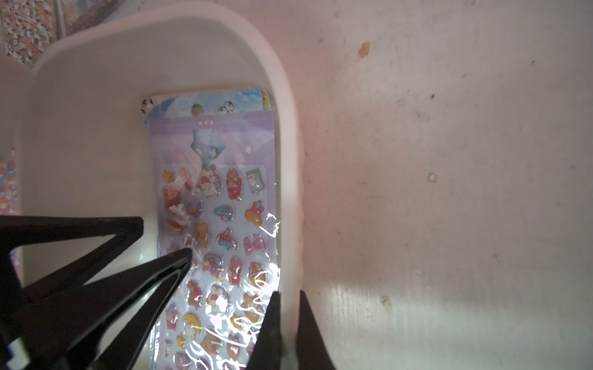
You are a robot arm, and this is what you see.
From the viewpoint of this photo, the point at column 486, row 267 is 4.2in away.
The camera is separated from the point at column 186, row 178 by 5.8in.
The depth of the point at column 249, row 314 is 5.8in.
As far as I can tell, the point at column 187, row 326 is 6.4in from the camera.
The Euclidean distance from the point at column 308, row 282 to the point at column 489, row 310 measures 3.8in.
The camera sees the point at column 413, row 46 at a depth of 4.5in.
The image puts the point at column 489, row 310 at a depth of 4.2in.
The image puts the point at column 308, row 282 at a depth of 5.3in.
